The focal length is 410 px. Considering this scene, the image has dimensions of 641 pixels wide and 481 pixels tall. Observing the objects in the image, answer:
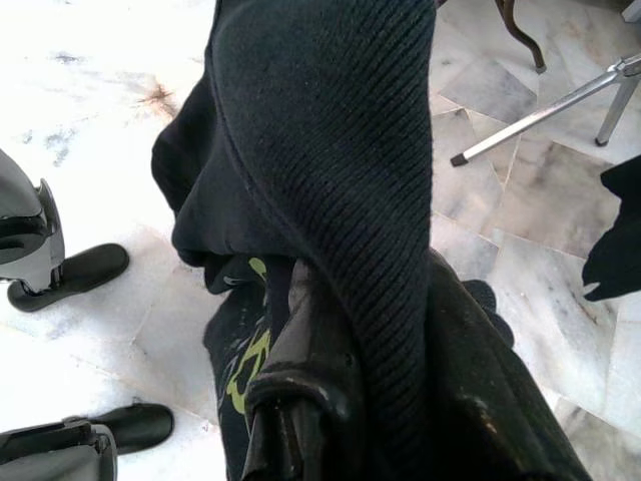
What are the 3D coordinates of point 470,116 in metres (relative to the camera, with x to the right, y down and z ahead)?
(0.386, -0.305, 1.036)

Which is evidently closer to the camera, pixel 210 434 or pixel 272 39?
pixel 272 39

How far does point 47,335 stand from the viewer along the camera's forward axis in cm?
67.9

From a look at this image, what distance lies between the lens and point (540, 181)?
1013mm

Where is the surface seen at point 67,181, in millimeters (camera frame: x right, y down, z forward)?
(-490, -104, 782)

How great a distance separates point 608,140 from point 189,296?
3.634 ft

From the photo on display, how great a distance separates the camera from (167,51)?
934 millimetres

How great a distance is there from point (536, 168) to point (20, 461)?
1.110m

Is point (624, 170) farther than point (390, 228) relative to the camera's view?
Yes

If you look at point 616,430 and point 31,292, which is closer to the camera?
point 31,292

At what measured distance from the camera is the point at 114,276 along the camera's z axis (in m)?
0.729

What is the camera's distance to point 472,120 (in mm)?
1033

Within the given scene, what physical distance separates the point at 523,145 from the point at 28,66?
1.162 metres

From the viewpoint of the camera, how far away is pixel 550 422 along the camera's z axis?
0.055m

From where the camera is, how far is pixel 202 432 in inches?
26.72

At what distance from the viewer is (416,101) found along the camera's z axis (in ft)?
0.199

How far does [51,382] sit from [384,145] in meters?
0.788

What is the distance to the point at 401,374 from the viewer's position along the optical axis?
0.185ft

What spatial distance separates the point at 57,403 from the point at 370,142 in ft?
2.566

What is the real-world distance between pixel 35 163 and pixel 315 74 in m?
0.911

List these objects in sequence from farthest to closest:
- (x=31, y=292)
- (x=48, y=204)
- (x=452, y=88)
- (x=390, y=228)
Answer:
(x=452, y=88) > (x=31, y=292) > (x=48, y=204) > (x=390, y=228)

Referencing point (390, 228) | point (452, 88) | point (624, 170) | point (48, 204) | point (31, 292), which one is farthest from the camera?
point (452, 88)

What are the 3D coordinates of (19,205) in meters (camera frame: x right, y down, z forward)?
(-0.290, -0.029, 0.389)
